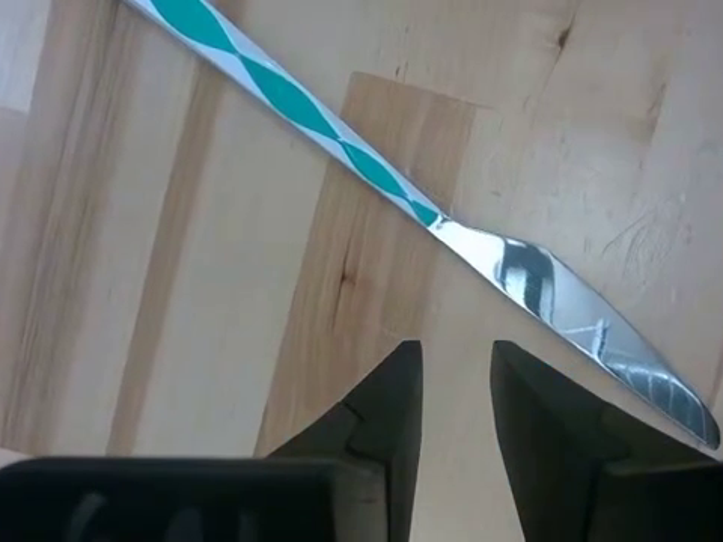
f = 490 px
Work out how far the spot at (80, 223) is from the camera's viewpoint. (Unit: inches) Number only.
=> 5.9
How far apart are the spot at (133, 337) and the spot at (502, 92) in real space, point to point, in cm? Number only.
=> 13.0
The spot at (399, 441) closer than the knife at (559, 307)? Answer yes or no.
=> Yes
